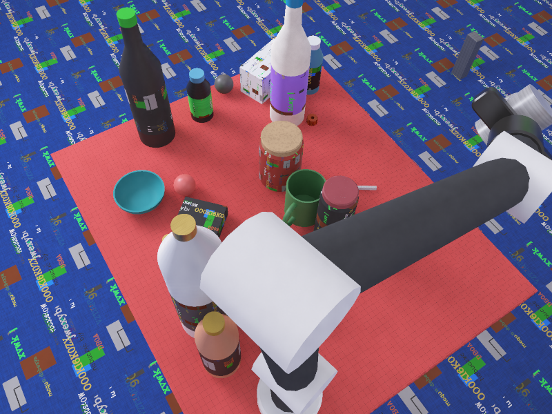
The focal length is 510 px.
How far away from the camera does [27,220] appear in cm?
200.0

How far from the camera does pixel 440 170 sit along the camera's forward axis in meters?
2.181

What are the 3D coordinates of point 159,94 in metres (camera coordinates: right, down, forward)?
(-0.218, -0.211, 0.954)

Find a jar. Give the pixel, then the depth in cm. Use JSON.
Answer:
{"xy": [279, 154], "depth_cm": 91.0}

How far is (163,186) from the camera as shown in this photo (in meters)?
0.974

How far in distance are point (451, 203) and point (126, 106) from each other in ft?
6.882

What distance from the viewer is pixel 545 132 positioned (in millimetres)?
2310

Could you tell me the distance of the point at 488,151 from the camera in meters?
0.585

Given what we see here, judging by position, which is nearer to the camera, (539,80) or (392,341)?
(392,341)

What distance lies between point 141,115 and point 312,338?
0.758 meters

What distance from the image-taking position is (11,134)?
2.224 metres

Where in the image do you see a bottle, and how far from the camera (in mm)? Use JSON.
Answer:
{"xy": [187, 269], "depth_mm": 642}

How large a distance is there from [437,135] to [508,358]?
0.997 meters

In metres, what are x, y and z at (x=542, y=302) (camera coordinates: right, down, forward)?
(0.981, 0.352, 1.873)

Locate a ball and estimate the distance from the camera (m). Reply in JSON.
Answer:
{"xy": [223, 83], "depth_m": 1.116}

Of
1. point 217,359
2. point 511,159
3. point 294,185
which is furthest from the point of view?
point 294,185

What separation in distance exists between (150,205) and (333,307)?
0.728 m

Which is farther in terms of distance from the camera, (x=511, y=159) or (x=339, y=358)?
(x=339, y=358)

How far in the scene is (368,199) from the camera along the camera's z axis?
1010mm

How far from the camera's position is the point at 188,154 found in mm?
1057
